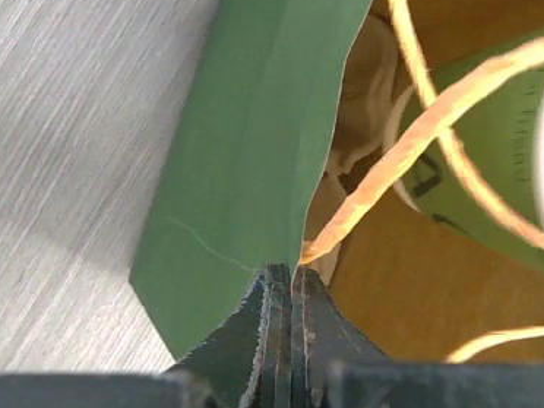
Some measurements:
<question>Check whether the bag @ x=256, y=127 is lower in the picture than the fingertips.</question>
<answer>No.</answer>
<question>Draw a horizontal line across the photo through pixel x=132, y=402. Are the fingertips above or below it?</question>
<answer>In the photo, the fingertips are above pixel x=132, y=402.</answer>
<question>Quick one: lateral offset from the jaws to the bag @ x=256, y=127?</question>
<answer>Around 1.1 cm left.</answer>
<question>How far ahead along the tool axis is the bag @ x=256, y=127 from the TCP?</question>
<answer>That'd be 6.2 cm.</answer>
